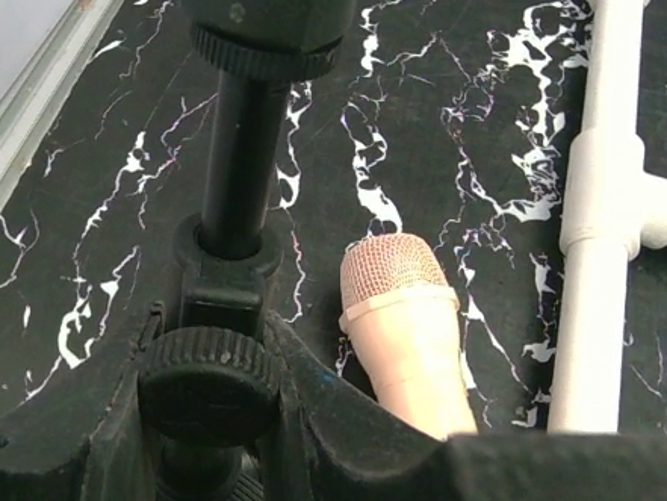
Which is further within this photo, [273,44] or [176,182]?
[176,182]

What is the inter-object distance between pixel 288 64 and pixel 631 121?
33.2cm

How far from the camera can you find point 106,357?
10.5 centimetres

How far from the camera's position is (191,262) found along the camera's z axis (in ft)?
0.338

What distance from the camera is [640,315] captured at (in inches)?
13.55

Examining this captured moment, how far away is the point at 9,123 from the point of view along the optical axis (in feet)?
1.107

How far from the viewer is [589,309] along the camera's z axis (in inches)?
12.17

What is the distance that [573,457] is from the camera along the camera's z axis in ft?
0.118

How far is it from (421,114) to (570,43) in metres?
0.122

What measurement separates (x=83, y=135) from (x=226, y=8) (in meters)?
0.277

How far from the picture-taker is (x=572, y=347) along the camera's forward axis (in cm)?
30.0

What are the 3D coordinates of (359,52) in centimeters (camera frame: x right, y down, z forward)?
(1.4, -11.8, 39.6)

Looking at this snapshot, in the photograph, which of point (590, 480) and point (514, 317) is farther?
point (514, 317)

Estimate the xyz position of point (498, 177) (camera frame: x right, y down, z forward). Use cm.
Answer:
(8.6, -3.9, 36.9)

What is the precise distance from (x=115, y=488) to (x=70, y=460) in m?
0.015

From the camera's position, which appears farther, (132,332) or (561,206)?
(561,206)

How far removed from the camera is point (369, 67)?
0.390m

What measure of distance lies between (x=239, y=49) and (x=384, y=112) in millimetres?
300

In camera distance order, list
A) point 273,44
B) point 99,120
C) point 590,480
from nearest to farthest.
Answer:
1. point 590,480
2. point 273,44
3. point 99,120

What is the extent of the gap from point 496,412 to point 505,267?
75 mm

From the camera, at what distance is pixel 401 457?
0.074 meters

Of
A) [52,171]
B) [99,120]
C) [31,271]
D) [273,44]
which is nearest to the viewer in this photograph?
[273,44]

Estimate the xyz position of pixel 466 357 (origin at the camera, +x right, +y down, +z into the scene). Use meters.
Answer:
(0.059, 0.049, 0.313)
